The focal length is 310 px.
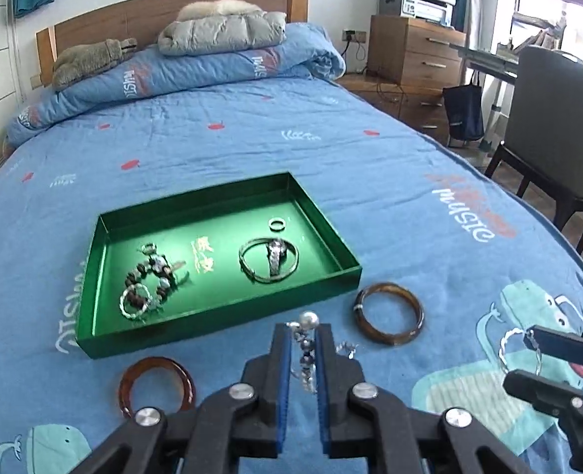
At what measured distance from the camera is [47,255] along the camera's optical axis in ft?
1.184

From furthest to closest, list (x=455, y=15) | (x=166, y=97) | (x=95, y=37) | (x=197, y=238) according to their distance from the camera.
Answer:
1. (x=455, y=15)
2. (x=95, y=37)
3. (x=166, y=97)
4. (x=197, y=238)

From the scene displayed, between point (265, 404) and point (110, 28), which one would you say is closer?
point (265, 404)

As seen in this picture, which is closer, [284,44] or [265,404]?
[265,404]

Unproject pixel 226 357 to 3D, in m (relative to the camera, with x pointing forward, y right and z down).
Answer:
(0.261, -0.061, 0.110)

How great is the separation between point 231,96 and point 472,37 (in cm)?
167.9

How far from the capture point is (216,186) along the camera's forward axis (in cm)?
42.7

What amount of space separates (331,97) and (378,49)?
99.2cm

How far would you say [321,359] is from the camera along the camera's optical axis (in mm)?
95

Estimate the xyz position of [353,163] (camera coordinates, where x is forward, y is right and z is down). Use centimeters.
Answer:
(56.6, 11.8, -14.2)

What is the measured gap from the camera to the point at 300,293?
29.0 cm

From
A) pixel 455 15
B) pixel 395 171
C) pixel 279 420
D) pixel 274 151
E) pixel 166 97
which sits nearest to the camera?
pixel 279 420

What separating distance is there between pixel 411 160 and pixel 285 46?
909 mm

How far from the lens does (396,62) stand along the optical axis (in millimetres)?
1494

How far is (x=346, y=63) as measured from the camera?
171.8 centimetres

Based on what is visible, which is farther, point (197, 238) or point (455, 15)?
point (455, 15)

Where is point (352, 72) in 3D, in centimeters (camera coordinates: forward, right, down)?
(173.2, 37.9, -106.0)

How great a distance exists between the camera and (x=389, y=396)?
0.239 ft

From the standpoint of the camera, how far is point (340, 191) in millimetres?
483

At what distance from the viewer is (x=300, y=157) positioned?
22.93 inches

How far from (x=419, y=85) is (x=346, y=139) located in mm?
1284

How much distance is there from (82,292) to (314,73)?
4.326 ft

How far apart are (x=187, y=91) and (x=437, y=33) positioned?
141.3 cm
